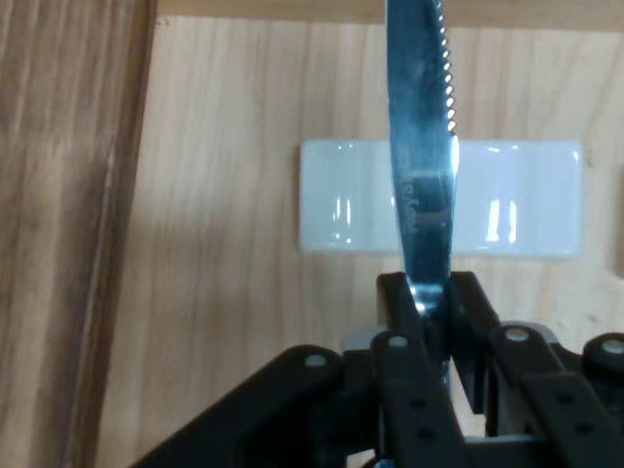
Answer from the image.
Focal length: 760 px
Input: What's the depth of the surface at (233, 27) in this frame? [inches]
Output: 12.3 in.
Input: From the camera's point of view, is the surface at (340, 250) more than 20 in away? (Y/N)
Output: N.
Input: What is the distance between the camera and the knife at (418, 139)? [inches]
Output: 7.2 in.
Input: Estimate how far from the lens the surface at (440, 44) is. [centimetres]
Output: 17.6 cm.
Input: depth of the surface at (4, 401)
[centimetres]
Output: 19.7 cm.
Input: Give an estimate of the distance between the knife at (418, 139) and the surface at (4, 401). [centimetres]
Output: 12.4 cm.
